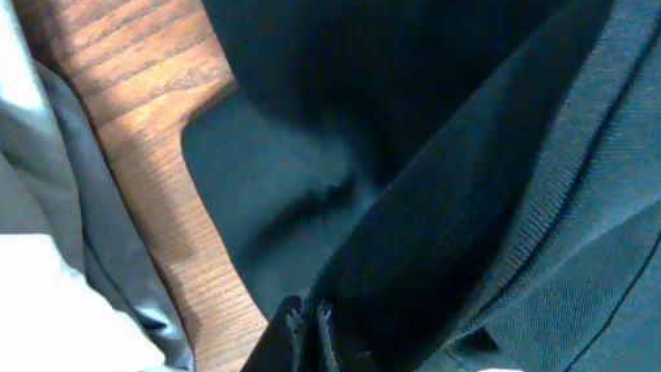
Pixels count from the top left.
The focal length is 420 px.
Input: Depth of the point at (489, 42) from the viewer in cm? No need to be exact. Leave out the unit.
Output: 18
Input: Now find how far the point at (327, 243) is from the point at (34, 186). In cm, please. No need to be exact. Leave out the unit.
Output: 14
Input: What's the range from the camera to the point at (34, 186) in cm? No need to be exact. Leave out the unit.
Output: 19
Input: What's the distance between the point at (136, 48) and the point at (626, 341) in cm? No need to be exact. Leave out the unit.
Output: 26
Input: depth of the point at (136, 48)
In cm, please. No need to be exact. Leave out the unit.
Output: 20
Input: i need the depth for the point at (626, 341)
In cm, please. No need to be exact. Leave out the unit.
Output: 18
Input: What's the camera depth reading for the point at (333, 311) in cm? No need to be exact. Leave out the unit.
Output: 8
